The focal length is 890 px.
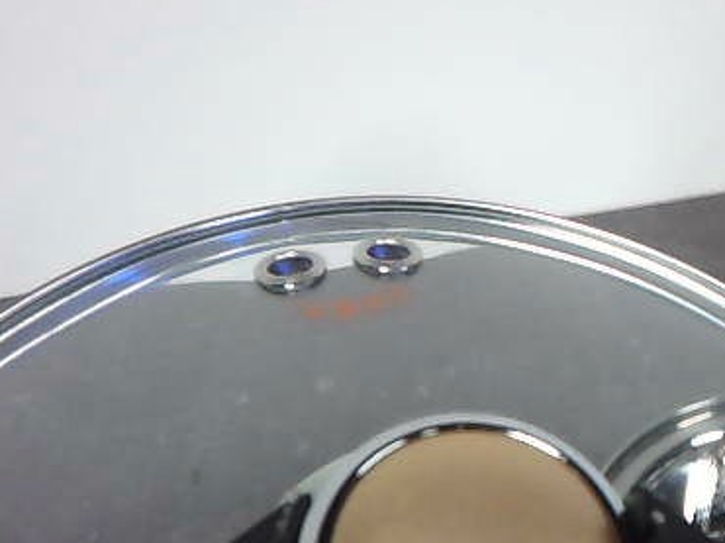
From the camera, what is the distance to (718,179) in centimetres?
87.8

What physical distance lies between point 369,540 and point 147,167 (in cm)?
75.6

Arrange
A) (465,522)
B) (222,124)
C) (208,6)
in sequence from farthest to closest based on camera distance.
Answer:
1. (222,124)
2. (208,6)
3. (465,522)

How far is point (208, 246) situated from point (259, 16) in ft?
1.927

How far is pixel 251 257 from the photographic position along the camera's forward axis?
8.39 inches

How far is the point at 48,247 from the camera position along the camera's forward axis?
0.861 meters

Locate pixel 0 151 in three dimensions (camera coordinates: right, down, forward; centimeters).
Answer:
(-30.2, -9.9, 80.7)

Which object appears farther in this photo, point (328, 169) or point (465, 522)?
point (328, 169)

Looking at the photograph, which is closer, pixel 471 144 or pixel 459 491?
pixel 459 491

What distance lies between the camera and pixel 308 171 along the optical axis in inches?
33.11

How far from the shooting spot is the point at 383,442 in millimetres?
115

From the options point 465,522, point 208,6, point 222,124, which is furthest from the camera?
point 222,124

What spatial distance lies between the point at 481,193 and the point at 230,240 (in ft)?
2.215

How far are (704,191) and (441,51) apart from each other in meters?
0.311

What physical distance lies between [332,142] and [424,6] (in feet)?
0.476

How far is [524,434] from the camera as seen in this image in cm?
11.4

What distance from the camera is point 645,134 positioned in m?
0.845

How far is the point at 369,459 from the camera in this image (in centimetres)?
11.2

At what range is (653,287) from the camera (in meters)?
0.202

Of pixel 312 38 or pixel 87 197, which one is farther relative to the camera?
pixel 87 197

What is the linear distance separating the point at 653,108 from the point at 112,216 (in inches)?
20.07

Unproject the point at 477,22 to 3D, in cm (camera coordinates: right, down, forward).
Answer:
(9.9, -21.3, 77.6)

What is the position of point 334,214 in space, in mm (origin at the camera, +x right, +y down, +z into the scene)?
(-7, -14, 217)
